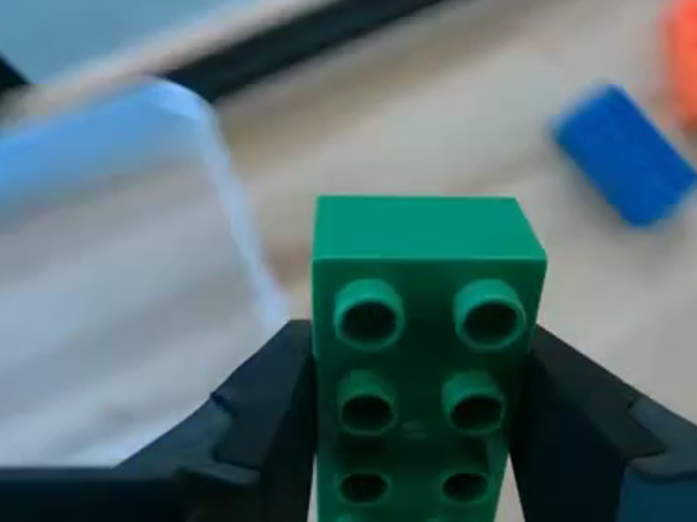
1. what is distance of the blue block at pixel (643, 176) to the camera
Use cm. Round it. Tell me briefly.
Depth: 28 cm.
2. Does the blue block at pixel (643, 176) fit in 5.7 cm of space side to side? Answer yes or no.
yes
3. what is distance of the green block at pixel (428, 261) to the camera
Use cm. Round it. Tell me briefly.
Looks like 8 cm.
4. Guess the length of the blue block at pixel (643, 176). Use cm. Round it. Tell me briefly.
Roughly 6 cm at its longest.
